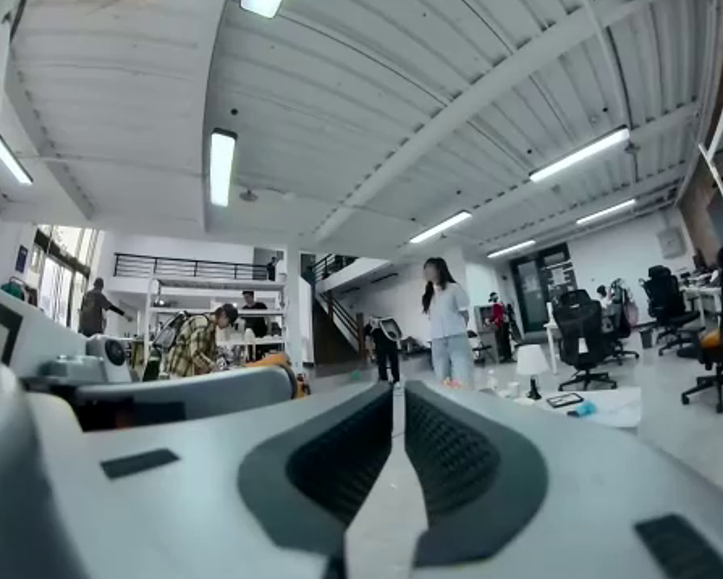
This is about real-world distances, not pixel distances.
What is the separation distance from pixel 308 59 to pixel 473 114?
1450 millimetres

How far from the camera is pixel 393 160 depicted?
2.515 meters

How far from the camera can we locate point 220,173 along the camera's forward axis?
2136 mm

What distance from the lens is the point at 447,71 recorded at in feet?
4.753

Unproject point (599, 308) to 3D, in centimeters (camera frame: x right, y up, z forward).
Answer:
(240.0, -26.3, 182.1)

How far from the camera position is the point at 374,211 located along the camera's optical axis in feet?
12.651

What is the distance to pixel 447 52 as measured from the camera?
127.4 centimetres

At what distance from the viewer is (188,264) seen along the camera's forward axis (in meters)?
8.343

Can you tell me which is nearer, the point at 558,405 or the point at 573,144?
the point at 558,405

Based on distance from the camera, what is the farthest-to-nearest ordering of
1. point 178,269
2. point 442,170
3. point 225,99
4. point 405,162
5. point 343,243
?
point 178,269
point 343,243
point 442,170
point 405,162
point 225,99

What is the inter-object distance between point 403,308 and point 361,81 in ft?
18.216

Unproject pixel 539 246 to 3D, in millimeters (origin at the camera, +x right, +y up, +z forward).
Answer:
(4352, 981, 4979)

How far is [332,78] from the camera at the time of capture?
5.086ft

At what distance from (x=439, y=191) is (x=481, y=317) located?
3.456 metres

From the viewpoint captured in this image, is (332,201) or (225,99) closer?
(225,99)

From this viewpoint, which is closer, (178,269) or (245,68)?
(245,68)

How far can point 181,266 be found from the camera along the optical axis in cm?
818.0

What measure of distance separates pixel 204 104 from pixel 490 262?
6573 millimetres

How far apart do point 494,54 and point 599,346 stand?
2.978 meters

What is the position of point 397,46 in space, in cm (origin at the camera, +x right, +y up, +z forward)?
(20.4, 176.9, 126.2)

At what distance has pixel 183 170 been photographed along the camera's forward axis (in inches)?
94.43

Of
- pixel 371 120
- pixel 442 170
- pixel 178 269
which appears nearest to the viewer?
pixel 371 120

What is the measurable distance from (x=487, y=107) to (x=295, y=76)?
5.923 feet
